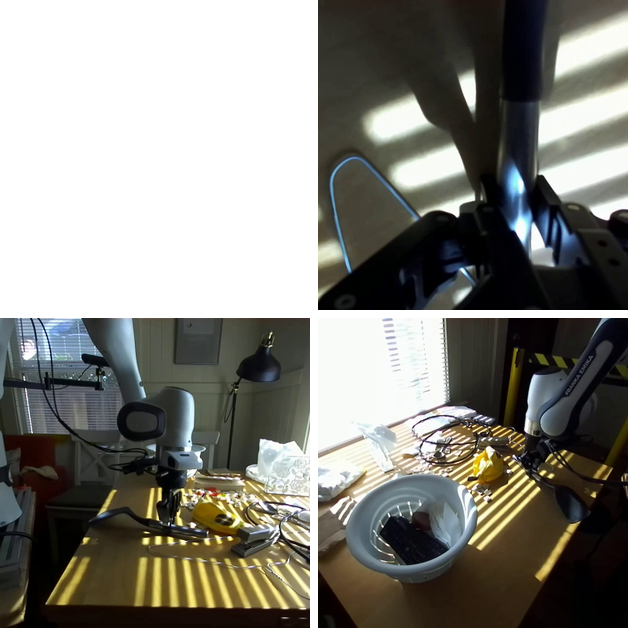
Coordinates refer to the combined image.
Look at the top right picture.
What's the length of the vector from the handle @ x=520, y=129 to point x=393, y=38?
About 7.5cm
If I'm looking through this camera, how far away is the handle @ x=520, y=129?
About 14.5cm
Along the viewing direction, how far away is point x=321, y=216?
About 18.4cm
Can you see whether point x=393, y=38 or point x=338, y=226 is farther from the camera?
Point x=338, y=226
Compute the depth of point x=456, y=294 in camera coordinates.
About 20.5cm
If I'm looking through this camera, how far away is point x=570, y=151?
About 17.1cm
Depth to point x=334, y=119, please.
About 16.5cm
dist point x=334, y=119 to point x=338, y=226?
About 6.5cm
